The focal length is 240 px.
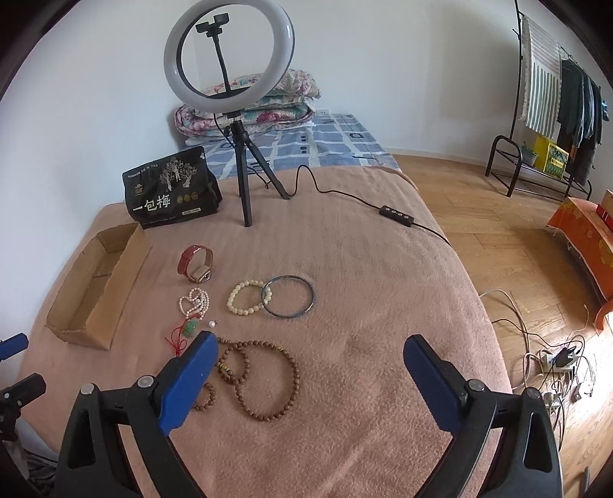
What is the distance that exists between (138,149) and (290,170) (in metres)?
0.750

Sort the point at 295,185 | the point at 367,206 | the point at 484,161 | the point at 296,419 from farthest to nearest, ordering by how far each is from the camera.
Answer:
the point at 484,161
the point at 295,185
the point at 367,206
the point at 296,419

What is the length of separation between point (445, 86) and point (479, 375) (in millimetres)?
1874

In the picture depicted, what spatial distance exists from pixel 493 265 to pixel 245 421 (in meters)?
1.016

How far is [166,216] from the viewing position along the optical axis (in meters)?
0.469

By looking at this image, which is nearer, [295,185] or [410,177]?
[295,185]

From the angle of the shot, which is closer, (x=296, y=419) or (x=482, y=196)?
(x=296, y=419)

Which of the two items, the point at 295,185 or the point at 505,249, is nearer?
the point at 295,185

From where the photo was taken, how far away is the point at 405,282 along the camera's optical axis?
12.55 inches

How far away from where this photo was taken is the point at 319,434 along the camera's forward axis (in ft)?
0.632

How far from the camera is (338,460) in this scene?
0.171m

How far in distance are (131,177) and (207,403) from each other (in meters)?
0.516

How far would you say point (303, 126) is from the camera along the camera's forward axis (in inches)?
41.64

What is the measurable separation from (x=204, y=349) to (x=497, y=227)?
52.99 inches

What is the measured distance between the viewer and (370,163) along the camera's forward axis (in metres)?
0.659

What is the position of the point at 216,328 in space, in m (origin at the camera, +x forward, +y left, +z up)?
(0.287, 0.122, -0.083)

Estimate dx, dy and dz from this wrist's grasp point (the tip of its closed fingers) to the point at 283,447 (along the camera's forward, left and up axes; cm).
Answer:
(5.5, 2.6, -14.5)

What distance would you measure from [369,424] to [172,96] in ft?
5.013

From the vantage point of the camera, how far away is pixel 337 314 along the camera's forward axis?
29.3 centimetres

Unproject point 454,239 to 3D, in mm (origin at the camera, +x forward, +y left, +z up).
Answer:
(877, -631, 112)

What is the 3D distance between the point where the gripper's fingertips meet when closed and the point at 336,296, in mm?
187

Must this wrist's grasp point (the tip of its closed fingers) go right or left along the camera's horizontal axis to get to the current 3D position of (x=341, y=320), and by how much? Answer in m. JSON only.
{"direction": "right", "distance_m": 0.040}

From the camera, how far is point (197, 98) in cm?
32.2

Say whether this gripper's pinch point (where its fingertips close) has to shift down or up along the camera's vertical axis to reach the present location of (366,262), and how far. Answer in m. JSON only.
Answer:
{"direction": "up", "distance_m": 0.041}

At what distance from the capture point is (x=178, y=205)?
0.458 meters

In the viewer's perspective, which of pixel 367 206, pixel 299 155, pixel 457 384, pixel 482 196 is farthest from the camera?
pixel 482 196

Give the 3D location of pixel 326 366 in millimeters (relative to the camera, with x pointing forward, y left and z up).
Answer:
(247, -20, -112)
